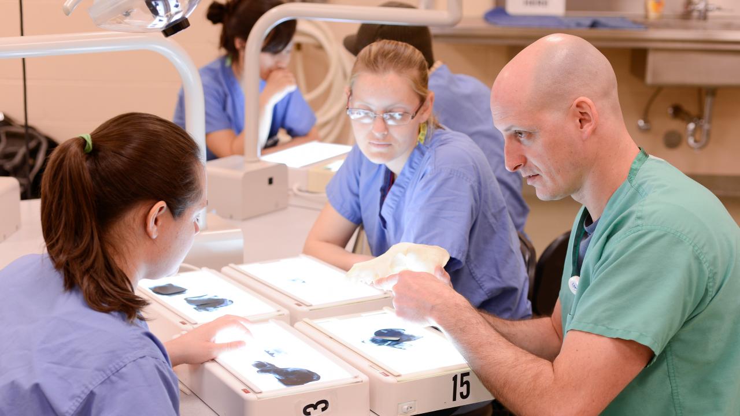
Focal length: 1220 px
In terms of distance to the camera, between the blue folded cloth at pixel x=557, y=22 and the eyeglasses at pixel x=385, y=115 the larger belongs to the blue folded cloth.
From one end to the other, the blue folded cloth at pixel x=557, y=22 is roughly 62.3 centimetres.
